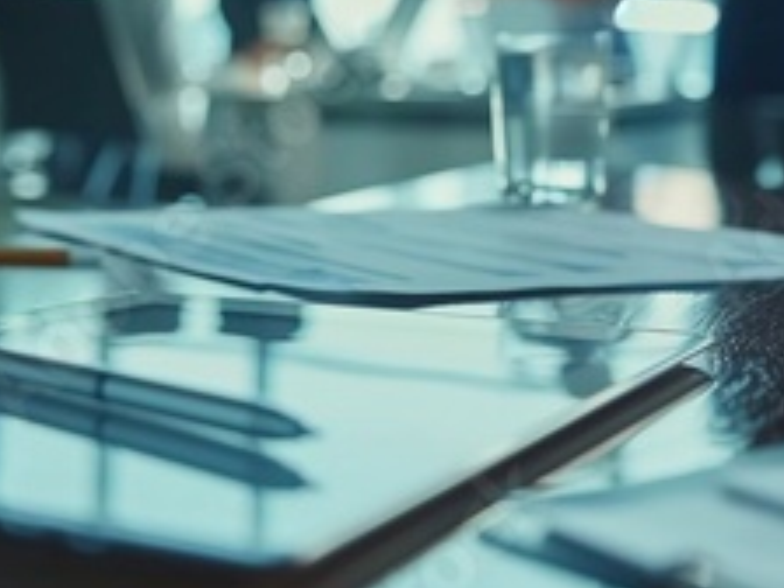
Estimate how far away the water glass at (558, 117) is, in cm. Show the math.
Opposite edges: (550, 33), (550, 205)
Physical size ≈ 10.3 cm
Apparent size = 205 - 33 = 172 px
Focal length ≈ 1540 px
Distance from the camera = focal length × physical size / apparent size = 1540 × 10.3 / 172 = 92.2 cm
